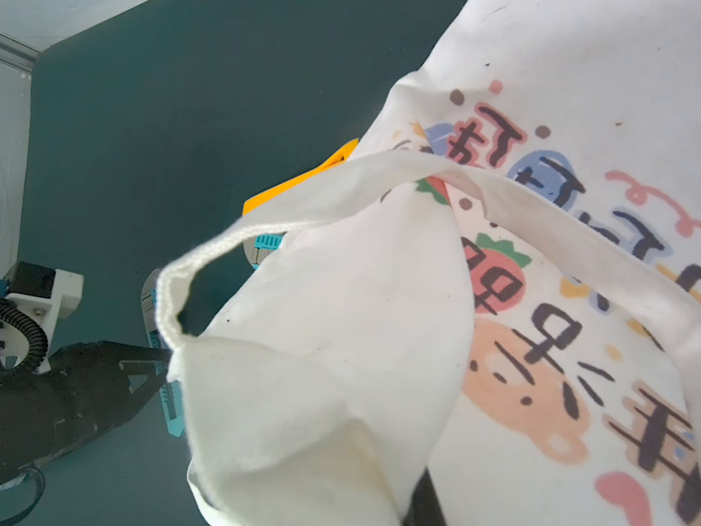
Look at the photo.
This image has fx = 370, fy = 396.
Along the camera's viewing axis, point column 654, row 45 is two hundred nine millimetres out.
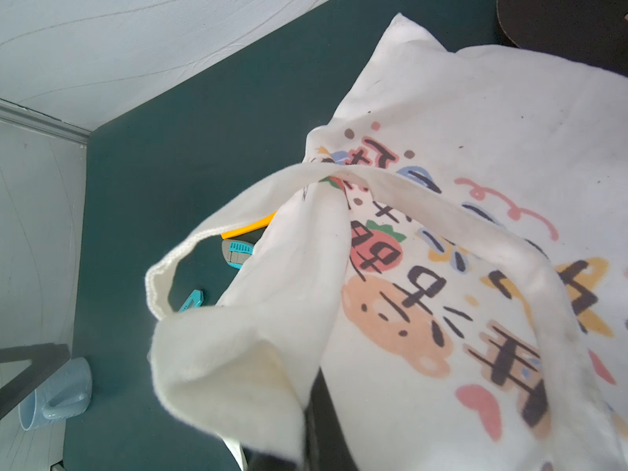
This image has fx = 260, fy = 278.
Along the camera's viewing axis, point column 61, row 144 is five hundred eighty-four millimetres out.
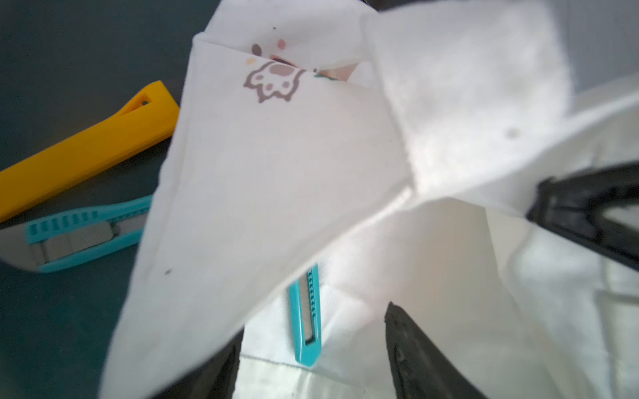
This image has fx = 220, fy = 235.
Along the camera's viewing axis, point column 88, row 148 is one hundred fifty millimetres out.
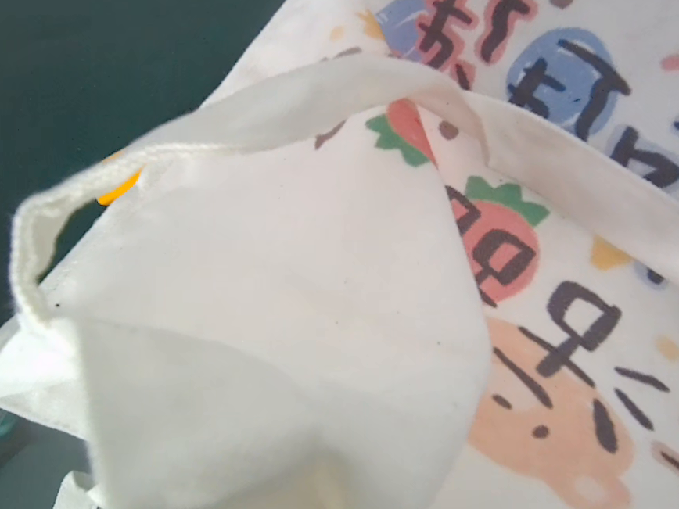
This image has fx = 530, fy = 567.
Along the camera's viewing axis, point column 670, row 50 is two hundred four millimetres out.
